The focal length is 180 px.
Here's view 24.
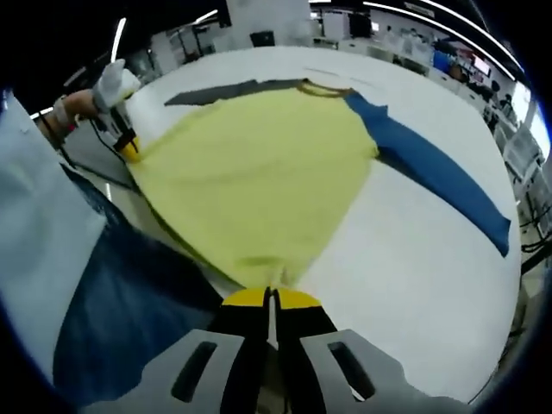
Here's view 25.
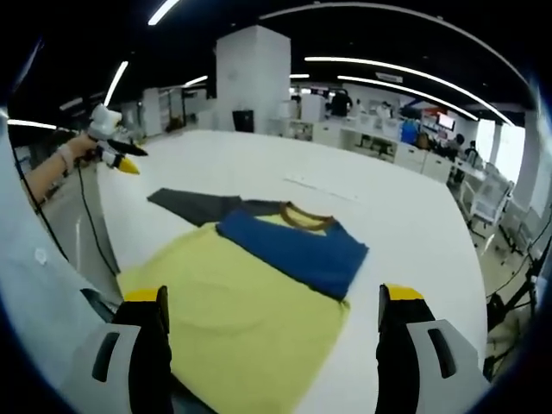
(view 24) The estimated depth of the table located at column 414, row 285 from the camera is 4.7 in.
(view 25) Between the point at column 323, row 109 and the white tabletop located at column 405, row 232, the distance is 99.8 in.
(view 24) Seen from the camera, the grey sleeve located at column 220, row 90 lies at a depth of 16.9 in.
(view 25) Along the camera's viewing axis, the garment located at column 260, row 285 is 11.1 in out.
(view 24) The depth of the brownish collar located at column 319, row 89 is 13.5 in.
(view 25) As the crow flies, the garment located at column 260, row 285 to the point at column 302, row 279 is 2.8 in.
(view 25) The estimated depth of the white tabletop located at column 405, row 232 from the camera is 15.3 in.
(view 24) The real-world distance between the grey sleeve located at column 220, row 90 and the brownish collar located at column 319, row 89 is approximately 10.8 in.
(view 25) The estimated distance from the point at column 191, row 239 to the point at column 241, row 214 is 5.4 in.
